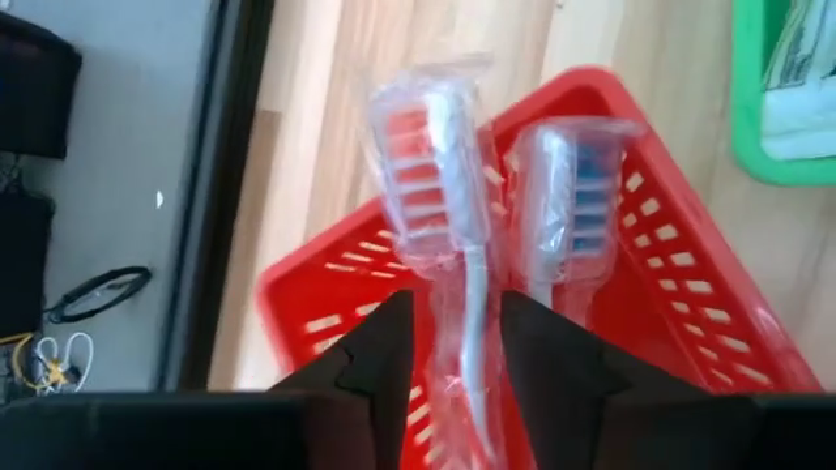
How far is the wrapped toothbrush @ (438,196) from the end of the gripper fingers? 34 millimeters
